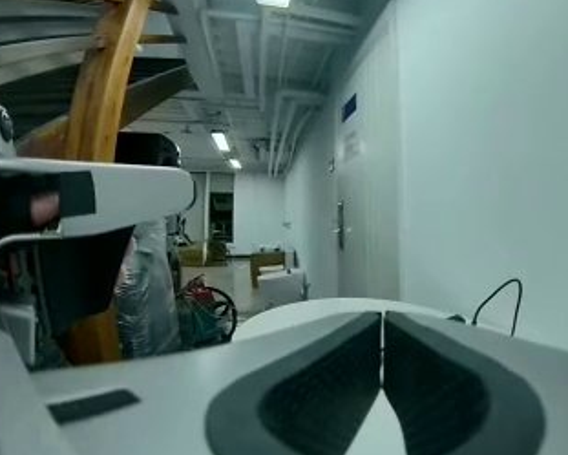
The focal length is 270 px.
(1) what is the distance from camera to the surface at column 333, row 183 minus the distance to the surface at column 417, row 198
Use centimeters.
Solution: 122.8 centimeters
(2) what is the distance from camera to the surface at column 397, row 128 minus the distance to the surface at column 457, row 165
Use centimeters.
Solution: 34.5 centimeters
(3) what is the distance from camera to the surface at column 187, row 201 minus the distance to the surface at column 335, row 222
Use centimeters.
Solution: -184.4 centimeters
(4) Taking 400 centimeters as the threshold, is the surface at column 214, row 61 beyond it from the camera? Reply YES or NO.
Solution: NO
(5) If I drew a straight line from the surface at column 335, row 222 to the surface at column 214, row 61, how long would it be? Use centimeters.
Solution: 161.5 centimeters
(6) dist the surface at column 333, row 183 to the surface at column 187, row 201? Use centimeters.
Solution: 201.3 centimeters
